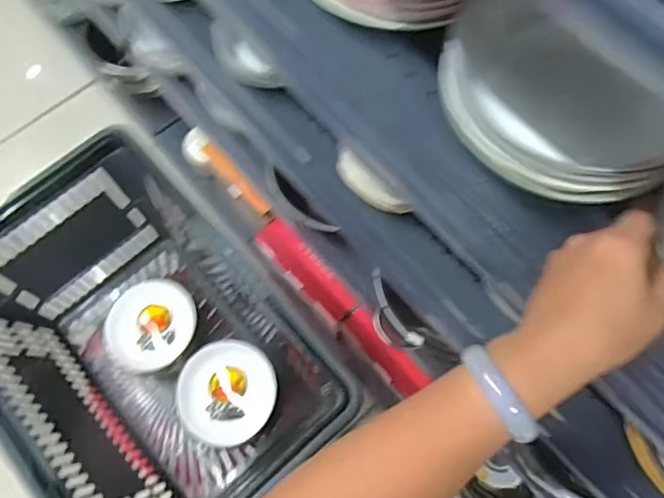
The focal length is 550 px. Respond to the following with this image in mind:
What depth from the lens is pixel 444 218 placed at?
649 mm

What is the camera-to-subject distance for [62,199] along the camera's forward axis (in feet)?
2.330

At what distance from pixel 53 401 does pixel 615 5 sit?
2.507 feet

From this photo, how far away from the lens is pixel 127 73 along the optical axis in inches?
50.35

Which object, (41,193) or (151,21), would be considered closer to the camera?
(41,193)

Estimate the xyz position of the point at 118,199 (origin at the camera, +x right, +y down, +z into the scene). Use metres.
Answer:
(-0.303, -0.071, 0.774)

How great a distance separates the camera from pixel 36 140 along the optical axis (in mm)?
1638

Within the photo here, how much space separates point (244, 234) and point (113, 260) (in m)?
0.386

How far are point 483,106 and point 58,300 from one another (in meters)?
0.699

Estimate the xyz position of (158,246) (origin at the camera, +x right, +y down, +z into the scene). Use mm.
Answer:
(-285, -4, 897)

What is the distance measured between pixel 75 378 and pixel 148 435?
13.4 centimetres

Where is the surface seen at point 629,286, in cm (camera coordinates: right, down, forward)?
(16.2, 2.0, 29.7)

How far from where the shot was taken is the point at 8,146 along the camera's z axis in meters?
1.616

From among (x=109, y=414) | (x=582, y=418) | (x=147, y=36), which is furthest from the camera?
(x=147, y=36)

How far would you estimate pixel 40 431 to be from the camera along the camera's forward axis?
61.7 centimetres

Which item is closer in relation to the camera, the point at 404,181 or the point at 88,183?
the point at 404,181

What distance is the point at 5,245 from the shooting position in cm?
68.8

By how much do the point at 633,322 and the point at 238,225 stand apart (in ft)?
3.253

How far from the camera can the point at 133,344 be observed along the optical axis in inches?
30.27

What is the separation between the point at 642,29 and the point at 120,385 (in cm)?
83.7

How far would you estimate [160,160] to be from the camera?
1.165m

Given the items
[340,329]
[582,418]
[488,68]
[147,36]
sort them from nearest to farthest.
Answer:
[488,68] → [582,418] → [147,36] → [340,329]
